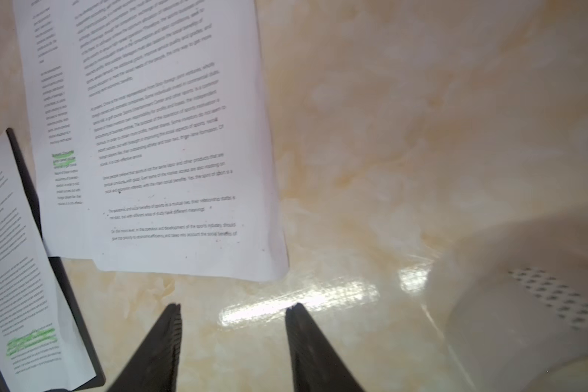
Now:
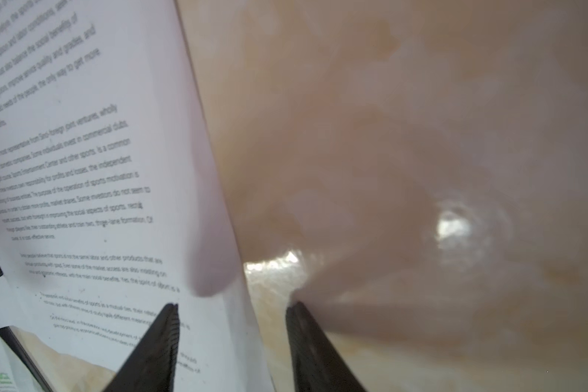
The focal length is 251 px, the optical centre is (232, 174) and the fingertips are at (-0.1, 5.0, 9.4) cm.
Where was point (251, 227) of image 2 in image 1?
[288, 114]
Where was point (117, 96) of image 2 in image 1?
[217, 57]
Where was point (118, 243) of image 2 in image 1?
[193, 150]
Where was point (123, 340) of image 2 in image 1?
[175, 232]
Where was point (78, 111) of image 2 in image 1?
[188, 67]
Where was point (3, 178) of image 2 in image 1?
[113, 116]
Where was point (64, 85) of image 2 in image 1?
[184, 53]
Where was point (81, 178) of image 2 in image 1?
[178, 108]
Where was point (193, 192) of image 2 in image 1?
[253, 104]
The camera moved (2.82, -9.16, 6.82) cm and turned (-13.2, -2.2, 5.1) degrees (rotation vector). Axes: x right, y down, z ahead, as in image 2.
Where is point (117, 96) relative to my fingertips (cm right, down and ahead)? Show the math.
Same point in image 1: (217, 57)
Lens distortion: small, but non-square pixels can throw off triangulation
Estimated depth: about 9.2 cm
Right of the camera: about -4.2 cm
Down from the camera: about -2.7 cm
From the fingertips = (right, down, depth) - fingertips = (-4.2, -2.7, 9.2) - (-0.1, 5.0, 9.4) = (-4.1, -7.7, -0.2) cm
Between the fingers? no
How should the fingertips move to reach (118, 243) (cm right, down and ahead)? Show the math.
Same point in image 1: (193, 150)
Lens distortion: small
Without the rotation = (193, 150) rotated by (13.2, 2.2, -5.1) degrees = (196, 93)
Shift in y = 93 - 243 = -150 px
Pixels from centre = 93 - 174 = -81 px
Depth = (focal length * move down - pixels from centre * move ahead) / shift = (251 * (-9.16) - (-81) * 6.82) / (-150) = (-2299.16 - (-552.42)) / (-150) = -1746.74 / (-150) = 11.6 cm
Right of the camera: about -5.3 cm
Down from the camera: about 3.0 cm
From the fingertips = (right, down, depth) - fingertips = (-5.3, 3.0, 11.6) - (-0.1, 5.0, 9.4) = (-5.2, -2.0, 2.2) cm
Between the fingers? no
